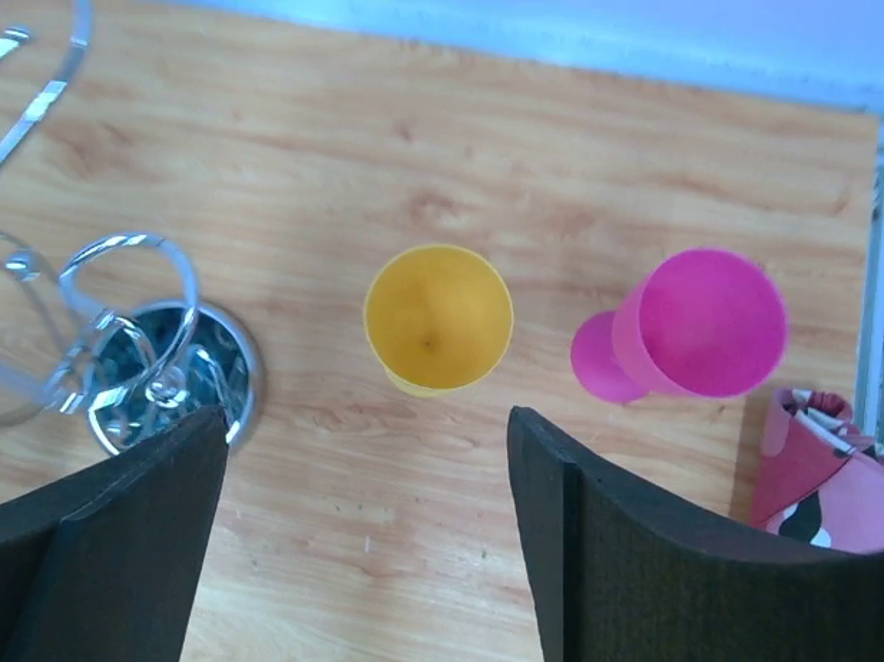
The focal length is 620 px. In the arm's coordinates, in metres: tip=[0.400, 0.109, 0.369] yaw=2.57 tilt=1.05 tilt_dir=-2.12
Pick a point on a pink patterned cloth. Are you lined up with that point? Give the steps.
Pink patterned cloth: at (843, 493)
Going straight down, the gripper lands at: (395, 445)
Offset right in the picture ≈ 0.294 m
Offset up in the picture ≈ -0.031 m
Picture right, in the arm's axes = (cos(yaw), sin(yaw)) = (cos(2.57), sin(2.57)) = (-0.841, 0.541)
Picture up, in the arm's axes = (-sin(yaw), cos(yaw)) = (-0.541, -0.841)
Move = offset right × picture right + offset up × picture up = 0.294 × (-0.841, 0.541) + (-0.031) × (-0.541, -0.841) = (-0.230, 0.185) m
New position = tip + move = (0.400, 0.109) + (-0.230, 0.185) = (0.170, 0.294) m
Length of the move = √((-0.230)² + 0.185²) = 0.295 m
Lined up (within 0.02 m)? 0.295 ≥ 0.02, so no
